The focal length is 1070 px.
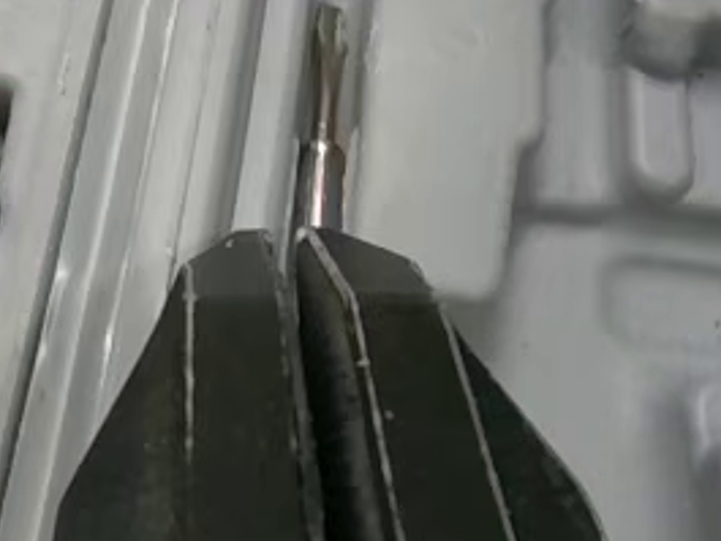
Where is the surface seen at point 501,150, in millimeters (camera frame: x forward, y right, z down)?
(117, 15, -13)

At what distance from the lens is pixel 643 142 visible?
12.9 centimetres

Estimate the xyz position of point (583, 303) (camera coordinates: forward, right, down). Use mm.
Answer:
(128, 26, 4)

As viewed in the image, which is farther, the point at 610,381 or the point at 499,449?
the point at 610,381

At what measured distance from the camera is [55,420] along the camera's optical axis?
96 millimetres

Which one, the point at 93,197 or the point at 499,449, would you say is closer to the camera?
the point at 499,449

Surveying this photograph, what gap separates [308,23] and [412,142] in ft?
0.07

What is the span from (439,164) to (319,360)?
34 millimetres

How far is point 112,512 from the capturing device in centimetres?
6.3

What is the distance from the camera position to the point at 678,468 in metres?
0.12

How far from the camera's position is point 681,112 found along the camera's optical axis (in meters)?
0.13

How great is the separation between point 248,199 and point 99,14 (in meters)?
0.03

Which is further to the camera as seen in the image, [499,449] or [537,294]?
[537,294]

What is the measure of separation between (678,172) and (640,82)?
0.01 metres

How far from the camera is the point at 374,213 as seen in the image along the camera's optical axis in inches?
4.35

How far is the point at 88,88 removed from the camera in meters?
0.11

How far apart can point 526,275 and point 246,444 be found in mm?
68

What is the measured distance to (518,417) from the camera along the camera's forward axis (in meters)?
0.07

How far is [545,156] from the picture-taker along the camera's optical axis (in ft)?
0.43

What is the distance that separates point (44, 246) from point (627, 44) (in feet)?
0.24

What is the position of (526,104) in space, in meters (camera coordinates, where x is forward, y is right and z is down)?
(0.120, 0.018, -0.018)
